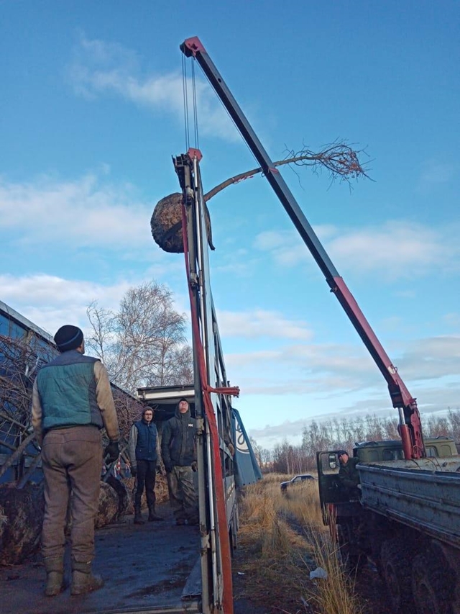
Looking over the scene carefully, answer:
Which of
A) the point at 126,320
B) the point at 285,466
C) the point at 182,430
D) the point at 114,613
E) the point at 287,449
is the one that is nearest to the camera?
the point at 114,613

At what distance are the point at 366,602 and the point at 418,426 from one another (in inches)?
112

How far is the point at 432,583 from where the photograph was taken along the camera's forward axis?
4.05m

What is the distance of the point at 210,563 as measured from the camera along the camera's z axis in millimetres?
2811

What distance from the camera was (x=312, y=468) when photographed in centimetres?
5372

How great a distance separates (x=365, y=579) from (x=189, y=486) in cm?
241

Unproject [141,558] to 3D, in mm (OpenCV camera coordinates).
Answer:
(-701, 2002, 4379)

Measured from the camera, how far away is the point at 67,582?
3529 millimetres

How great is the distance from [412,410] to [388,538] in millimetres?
2311

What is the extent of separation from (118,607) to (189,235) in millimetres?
2105

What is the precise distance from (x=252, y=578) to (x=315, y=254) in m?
4.72

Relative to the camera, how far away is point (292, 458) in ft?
200

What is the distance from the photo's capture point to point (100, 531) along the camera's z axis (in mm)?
6473

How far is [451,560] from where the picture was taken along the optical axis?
145 inches

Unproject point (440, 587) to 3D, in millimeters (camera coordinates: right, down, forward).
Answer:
(1520, 2019, 3965)

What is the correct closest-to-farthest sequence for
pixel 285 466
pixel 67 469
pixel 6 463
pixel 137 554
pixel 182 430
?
pixel 67 469 < pixel 137 554 < pixel 6 463 < pixel 182 430 < pixel 285 466

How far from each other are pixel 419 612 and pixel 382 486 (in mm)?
1274

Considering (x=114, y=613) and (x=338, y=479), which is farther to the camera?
(x=338, y=479)

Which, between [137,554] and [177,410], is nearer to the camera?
[137,554]

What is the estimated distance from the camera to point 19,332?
696 centimetres

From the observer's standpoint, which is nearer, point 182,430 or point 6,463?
point 6,463

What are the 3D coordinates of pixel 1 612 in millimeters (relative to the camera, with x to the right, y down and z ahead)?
(-1191, 1595, 2873)

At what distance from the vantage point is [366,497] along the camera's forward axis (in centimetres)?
614
